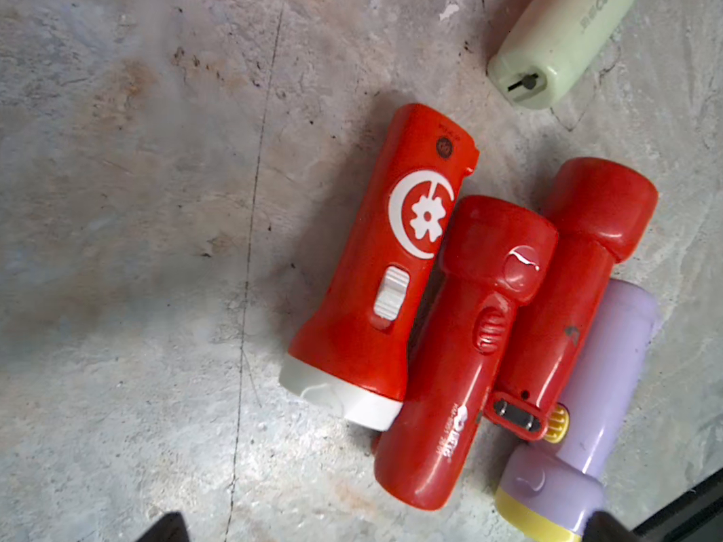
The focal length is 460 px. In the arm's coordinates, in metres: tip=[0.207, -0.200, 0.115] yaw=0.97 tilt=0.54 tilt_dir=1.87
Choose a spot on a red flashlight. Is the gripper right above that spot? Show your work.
Red flashlight: at (498, 245)
Going straight down, the gripper lands at: (317, 415)
Gap right in the picture ≈ 0.075 m
Gap up in the picture ≈ 0.054 m
Picture right, in the arm's axes = (cos(yaw), sin(yaw)) = (cos(0.97), sin(0.97)) = (0.565, 0.825)
Picture up, in the arm's axes = (-sin(yaw), cos(yaw)) = (-0.825, 0.565)
Move = gap right × picture right + gap up × picture up = 0.075 × (0.565, 0.825) + 0.054 × (-0.825, 0.565) = (-0.002, 0.092) m
Goal = tip + move = (0.207, -0.200) + (-0.002, 0.092) = (0.205, -0.108) m
Length of the move = √((-0.002)² + 0.092²) = 0.092 m
Lined up (within 0.02 m)? 0.092 ≥ 0.02, so no
